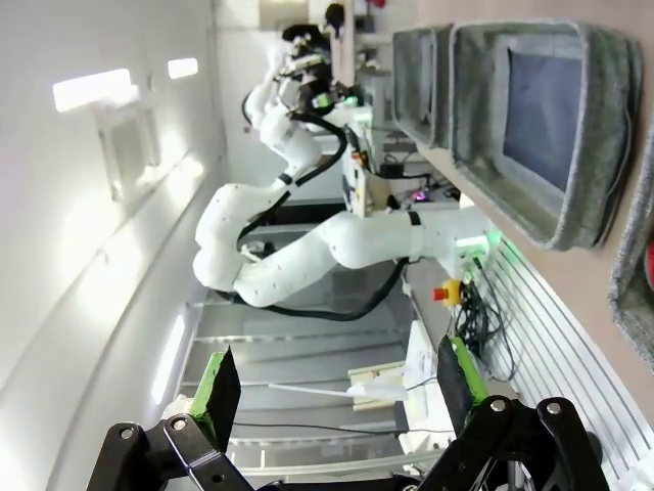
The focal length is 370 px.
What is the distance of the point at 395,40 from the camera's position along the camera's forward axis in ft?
2.418

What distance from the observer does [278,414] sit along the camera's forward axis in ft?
10.425

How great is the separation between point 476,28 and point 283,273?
2.133 feet

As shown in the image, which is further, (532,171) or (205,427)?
(532,171)

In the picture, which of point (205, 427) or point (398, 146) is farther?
point (398, 146)

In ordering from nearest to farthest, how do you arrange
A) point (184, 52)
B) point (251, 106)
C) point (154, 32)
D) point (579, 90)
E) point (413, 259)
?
point (579, 90), point (413, 259), point (251, 106), point (154, 32), point (184, 52)

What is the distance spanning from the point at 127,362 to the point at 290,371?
170.5 cm

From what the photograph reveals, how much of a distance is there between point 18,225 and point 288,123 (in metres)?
1.436

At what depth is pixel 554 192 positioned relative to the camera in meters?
0.389

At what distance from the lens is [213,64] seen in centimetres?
501.5

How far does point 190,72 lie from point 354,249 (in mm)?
4196

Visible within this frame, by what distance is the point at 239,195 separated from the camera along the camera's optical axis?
941 mm

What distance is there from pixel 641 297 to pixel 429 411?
0.942 metres

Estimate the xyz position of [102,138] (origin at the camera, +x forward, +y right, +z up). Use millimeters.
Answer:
(2143, -1490, 785)

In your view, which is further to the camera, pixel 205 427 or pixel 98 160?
pixel 98 160

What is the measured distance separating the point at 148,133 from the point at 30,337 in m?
2.121

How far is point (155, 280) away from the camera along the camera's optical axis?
290.0cm

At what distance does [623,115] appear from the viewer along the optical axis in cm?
23.1

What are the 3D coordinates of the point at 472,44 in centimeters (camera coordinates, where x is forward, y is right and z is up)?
(44.7, 21.3, 30.0)

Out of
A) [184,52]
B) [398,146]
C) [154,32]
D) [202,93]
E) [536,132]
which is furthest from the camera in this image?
[202,93]

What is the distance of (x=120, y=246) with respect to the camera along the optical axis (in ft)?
7.627

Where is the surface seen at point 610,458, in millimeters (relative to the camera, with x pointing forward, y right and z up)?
(393, 448, -318)

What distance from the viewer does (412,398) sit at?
116.5 cm
